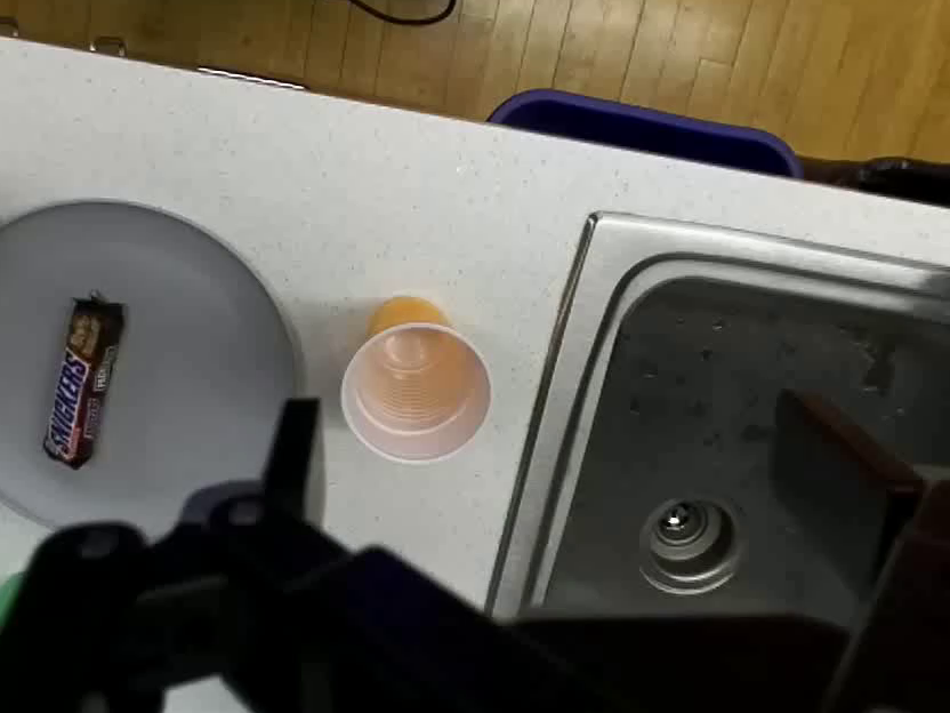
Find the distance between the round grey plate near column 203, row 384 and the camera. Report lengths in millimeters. The camera is separated from the round grey plate near column 203, row 384 by 614 millimeters.
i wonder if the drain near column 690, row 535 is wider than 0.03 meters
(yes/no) yes
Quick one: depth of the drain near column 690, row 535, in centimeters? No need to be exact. The z-distance from the camera to the drain near column 690, row 535 is 69 centimeters.
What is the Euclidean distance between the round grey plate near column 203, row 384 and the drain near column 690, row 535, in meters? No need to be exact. The straight-line distance between the round grey plate near column 203, row 384 and the drain near column 690, row 535 is 0.41 meters.
